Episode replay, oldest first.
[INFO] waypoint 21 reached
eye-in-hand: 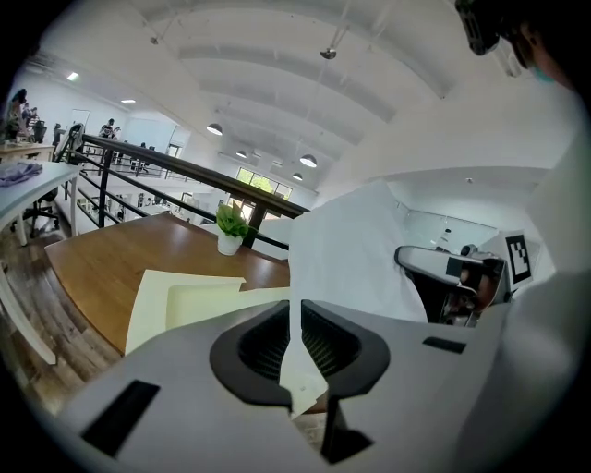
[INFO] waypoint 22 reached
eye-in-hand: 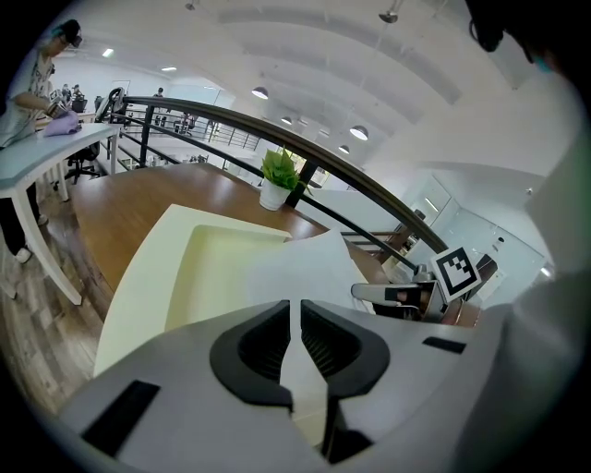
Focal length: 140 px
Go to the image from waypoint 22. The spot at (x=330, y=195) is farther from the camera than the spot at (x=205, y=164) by 1.36 meters.
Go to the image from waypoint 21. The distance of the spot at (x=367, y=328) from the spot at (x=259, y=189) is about 0.69 meters.
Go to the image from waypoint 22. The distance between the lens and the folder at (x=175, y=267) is 0.12 meters.
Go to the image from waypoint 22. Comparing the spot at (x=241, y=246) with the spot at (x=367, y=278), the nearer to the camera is the spot at (x=241, y=246).
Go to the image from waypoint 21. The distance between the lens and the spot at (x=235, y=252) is 0.56 meters.
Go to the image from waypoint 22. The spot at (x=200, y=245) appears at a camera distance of 0.21 meters.
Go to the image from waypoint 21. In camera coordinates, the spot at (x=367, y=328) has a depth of 0.06 meters.
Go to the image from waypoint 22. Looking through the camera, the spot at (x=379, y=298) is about 0.19 meters away.
